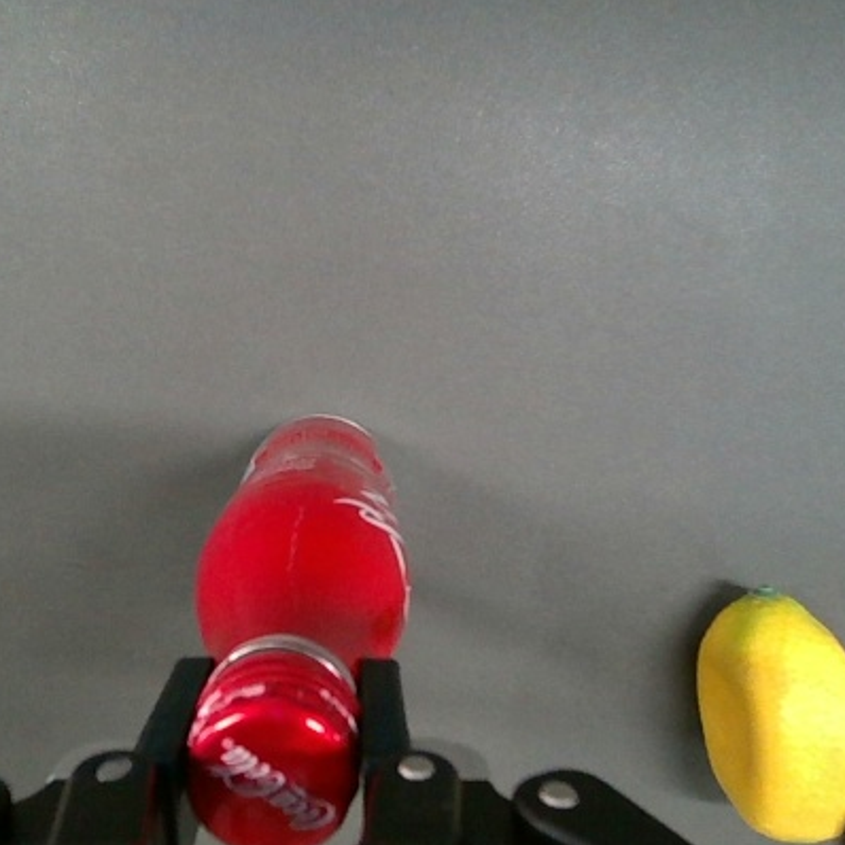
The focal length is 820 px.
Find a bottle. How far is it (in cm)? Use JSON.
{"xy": [304, 584], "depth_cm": 16.0}
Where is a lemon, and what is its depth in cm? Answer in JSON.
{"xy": [780, 699], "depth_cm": 26.2}
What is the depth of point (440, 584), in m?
0.30
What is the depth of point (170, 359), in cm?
28.9
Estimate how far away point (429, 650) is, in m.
0.30
